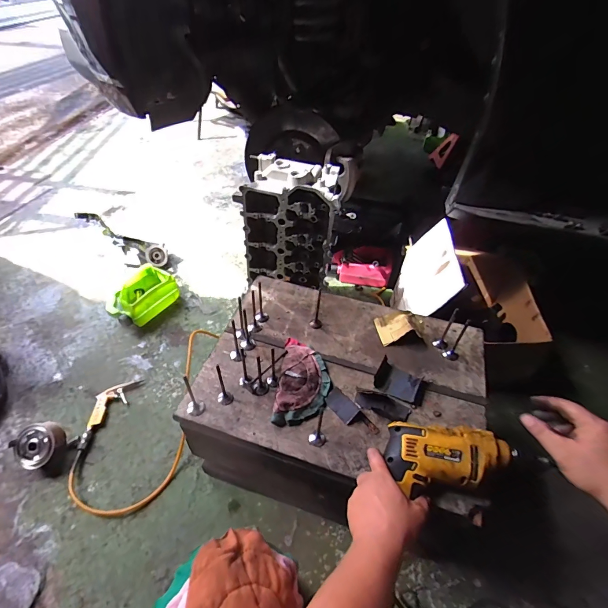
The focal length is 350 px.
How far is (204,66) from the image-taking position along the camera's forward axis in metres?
1.189

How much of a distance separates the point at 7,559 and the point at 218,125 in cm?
222.2

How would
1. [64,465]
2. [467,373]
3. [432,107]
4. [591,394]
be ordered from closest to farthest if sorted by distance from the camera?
[467,373]
[64,465]
[591,394]
[432,107]

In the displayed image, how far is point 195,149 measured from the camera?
6.374ft

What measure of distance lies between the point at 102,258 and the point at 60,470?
79.7 cm

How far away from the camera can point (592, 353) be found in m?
1.108

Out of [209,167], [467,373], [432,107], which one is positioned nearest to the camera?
[467,373]

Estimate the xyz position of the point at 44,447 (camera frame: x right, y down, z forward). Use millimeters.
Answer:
(-588, 324, 776)

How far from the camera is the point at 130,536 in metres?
0.728

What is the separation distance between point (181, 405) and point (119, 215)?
119.2 cm

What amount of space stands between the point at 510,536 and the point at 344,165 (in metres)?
0.953

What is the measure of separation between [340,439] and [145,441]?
1.818 ft

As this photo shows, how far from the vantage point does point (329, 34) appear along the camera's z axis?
3.505 feet

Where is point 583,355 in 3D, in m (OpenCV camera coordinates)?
(0.856, 0.158, 1.089)

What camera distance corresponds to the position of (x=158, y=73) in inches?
40.74

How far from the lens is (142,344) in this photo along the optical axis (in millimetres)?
1055

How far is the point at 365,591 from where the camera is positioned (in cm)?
33.9

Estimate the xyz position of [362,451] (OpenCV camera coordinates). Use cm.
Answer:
(9.7, 24.5, 57.8)

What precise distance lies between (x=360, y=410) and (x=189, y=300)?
2.564ft

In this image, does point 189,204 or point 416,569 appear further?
point 189,204

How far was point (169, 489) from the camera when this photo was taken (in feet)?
2.608

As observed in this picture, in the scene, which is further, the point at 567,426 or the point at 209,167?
the point at 209,167

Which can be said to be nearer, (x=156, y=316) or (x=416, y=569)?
(x=416, y=569)
